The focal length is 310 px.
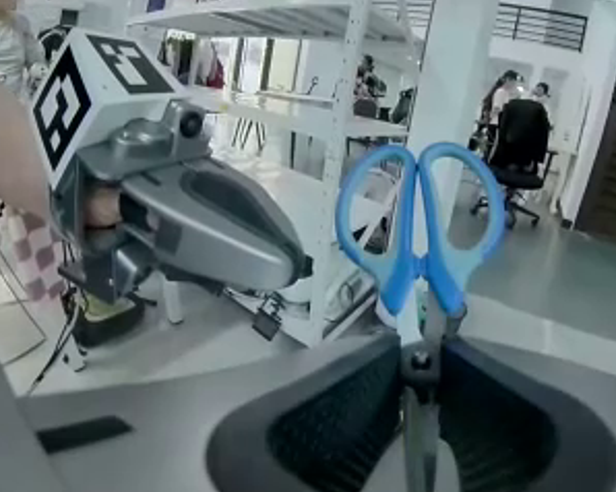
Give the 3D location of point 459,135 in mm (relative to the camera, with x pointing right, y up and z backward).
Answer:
(614, 459, -1134)

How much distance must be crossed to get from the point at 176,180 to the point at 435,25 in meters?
1.303

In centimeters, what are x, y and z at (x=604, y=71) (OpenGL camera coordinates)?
(255.9, 153.8, -164.1)

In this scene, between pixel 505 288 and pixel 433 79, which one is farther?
pixel 505 288

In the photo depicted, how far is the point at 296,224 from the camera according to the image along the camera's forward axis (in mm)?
1282

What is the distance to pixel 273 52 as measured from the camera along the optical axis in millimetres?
6738

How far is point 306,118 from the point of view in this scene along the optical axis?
40.51 inches

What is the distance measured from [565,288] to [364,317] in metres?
1.219

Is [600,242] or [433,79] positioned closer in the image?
[433,79]

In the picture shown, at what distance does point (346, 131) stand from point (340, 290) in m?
0.742

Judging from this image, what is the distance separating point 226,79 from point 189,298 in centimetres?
577.0

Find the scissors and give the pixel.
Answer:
(418,216)

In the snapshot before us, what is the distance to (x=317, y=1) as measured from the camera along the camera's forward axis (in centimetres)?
83.6

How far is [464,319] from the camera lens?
135.3 centimetres

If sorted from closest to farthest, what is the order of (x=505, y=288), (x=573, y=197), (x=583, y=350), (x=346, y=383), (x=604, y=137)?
(x=346, y=383)
(x=583, y=350)
(x=505, y=288)
(x=604, y=137)
(x=573, y=197)

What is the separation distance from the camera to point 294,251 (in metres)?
0.189

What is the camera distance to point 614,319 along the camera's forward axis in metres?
1.136

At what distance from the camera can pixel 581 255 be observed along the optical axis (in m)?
1.823
